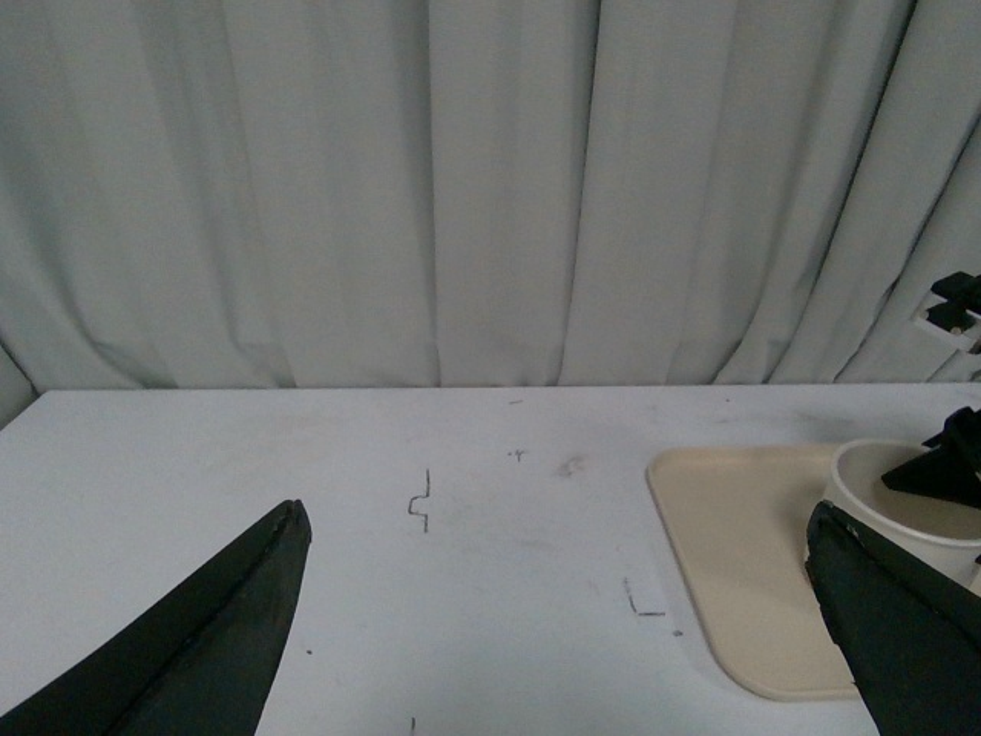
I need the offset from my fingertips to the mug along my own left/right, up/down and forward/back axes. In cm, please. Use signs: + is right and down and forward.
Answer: 23.7, 16.7, 15.5
